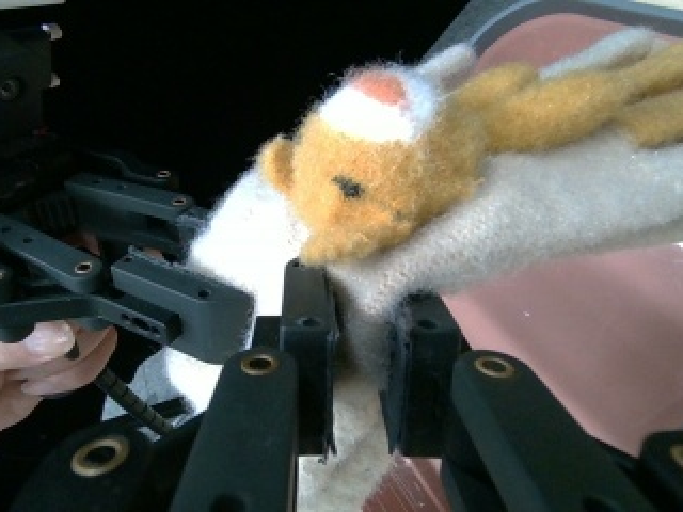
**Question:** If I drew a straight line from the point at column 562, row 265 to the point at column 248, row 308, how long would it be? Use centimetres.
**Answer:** 22.0 centimeters

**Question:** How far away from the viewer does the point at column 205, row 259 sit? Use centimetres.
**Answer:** Somewhere near 14.8 centimeters.

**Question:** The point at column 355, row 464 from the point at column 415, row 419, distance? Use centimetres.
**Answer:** Just about 2.6 centimeters.

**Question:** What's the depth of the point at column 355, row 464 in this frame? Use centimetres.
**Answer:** 9.5 centimeters or so.

